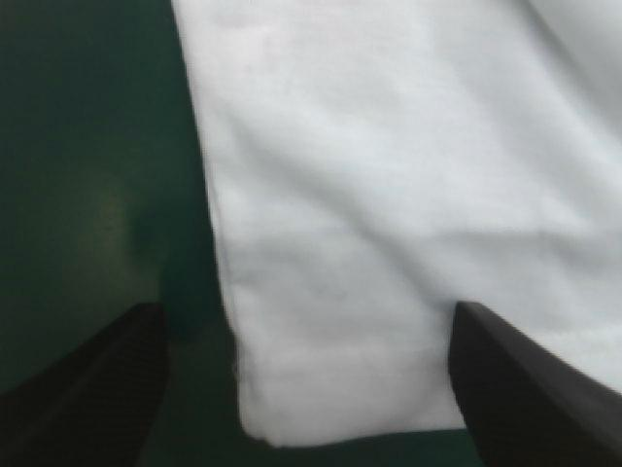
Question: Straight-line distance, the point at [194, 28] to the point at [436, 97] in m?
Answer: 0.059 m

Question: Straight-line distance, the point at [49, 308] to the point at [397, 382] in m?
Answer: 0.096 m

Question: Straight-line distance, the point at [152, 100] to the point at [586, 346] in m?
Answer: 0.128 m

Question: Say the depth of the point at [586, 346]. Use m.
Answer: 0.127 m

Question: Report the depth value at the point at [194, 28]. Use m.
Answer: 0.111 m

